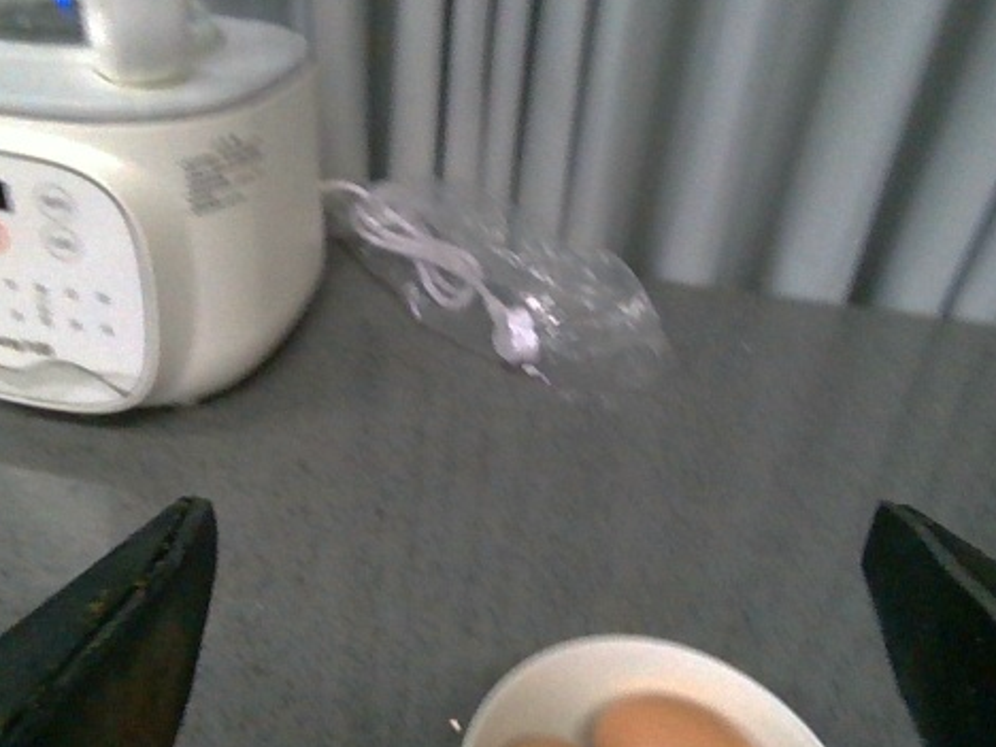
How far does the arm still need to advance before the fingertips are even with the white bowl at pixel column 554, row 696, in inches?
Close to 4.2 in.
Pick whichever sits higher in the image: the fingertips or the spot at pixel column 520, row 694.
In the image, the fingertips appear higher than the spot at pixel column 520, row 694.
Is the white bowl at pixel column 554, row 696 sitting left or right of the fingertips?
Looks like right.
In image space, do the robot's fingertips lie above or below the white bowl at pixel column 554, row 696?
The robot's fingertips appear above the white bowl at pixel column 554, row 696 in the photo.
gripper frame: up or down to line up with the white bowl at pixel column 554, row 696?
Go down.
